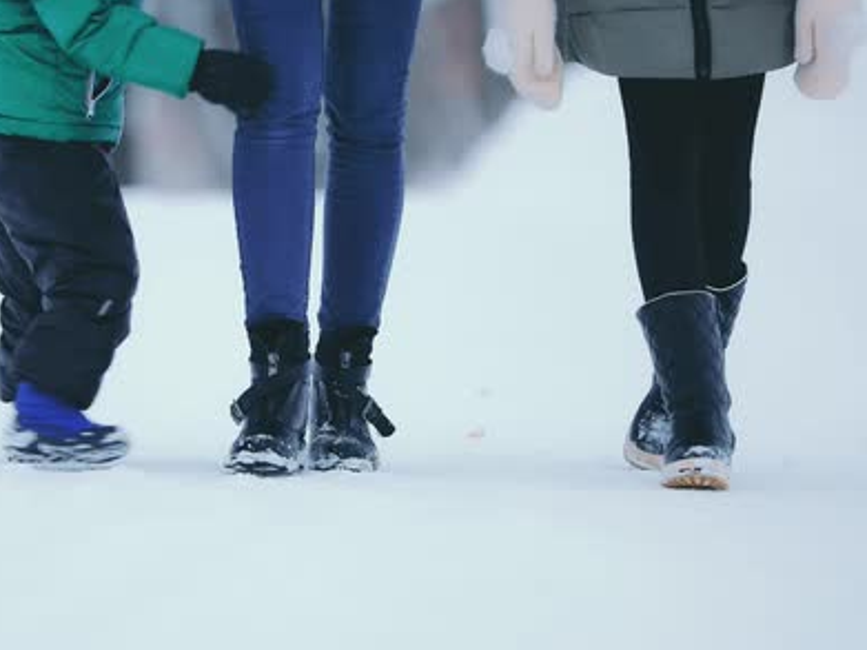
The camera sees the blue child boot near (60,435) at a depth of 3.59 m.
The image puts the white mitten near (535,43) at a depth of 3.53 m.
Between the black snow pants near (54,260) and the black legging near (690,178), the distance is 0.99 m.
